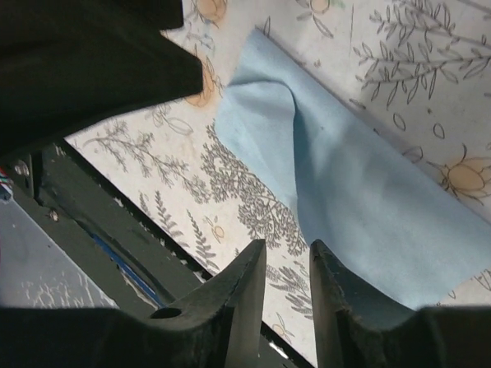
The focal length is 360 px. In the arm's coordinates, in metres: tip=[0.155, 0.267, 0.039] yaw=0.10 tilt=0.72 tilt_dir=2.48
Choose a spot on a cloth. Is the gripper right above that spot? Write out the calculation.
Cloth: at (363, 173)
Going straight down, the gripper lands at: (324, 215)
Error right in the picture ~ 0.019 m
Error up in the picture ~ 0.025 m
Picture right, in the arm's axes = (cos(yaw), sin(yaw)) = (cos(0.10), sin(0.10)) = (0.995, 0.100)
Picture up, in the arm's axes = (-sin(yaw), cos(yaw)) = (-0.100, 0.995)
Move = error right * picture right + error up * picture up = 0.019 * (0.995, 0.100) + 0.025 * (-0.100, 0.995) = (0.016, 0.027) m
New position = tip + move = (0.155, 0.267) + (0.016, 0.027) = (0.171, 0.294) m
Length of the move = sqrt(0.016**2 + 0.027**2) = 0.031 m
Lined up (within 0.02 m)? 0.031 >= 0.02, so no
